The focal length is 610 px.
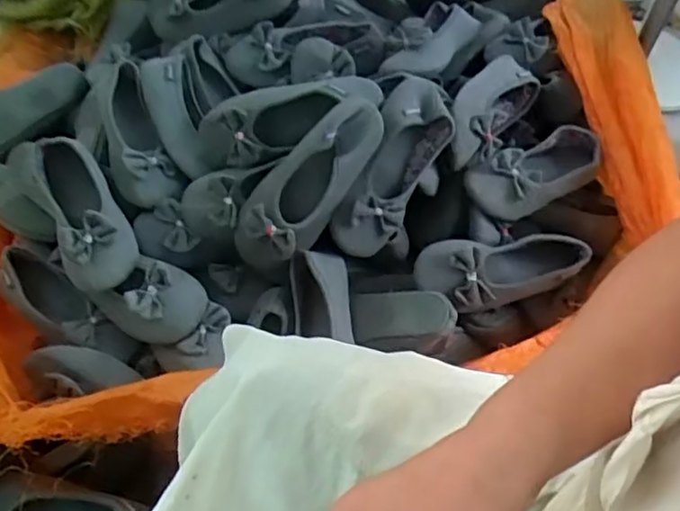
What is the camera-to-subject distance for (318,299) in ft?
2.504

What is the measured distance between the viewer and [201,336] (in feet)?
2.527

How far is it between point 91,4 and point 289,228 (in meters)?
0.879

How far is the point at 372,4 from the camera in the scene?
1.266 m

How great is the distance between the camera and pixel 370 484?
0.283 metres

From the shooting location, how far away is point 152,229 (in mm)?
839

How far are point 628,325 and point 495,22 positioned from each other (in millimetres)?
901

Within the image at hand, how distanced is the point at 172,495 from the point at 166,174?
546 millimetres

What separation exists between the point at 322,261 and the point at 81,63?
0.711m

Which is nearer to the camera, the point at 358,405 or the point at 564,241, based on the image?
the point at 358,405

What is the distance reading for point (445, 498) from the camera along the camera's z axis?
0.260 m

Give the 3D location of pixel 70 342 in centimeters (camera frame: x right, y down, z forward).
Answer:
(-34.6, 11.1, 78.8)

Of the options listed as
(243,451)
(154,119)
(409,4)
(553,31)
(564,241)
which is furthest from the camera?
(409,4)

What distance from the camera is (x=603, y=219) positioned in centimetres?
91.8

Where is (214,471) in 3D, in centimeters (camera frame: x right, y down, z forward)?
(-8.6, 14.9, 42.2)

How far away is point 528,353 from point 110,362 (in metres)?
0.506

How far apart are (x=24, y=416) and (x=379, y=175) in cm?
48.9

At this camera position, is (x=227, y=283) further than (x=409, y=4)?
No

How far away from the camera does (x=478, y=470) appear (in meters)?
0.268

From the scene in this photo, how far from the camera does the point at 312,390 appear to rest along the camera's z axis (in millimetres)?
439

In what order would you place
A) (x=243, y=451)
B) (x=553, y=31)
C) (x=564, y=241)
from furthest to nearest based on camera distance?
(x=553, y=31)
(x=564, y=241)
(x=243, y=451)

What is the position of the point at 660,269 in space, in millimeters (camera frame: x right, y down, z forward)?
(172, 7, 330)

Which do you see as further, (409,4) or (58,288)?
(409,4)
